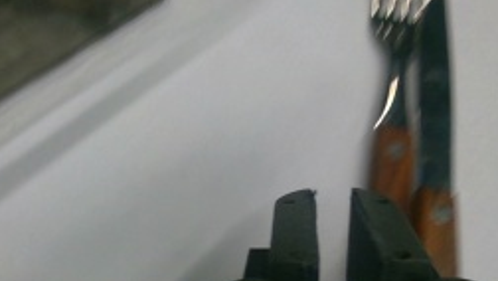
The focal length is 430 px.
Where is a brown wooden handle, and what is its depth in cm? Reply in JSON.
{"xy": [392, 165], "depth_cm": 14.4}
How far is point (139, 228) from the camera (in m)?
0.13
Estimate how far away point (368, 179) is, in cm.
14.8
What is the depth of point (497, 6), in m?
0.20
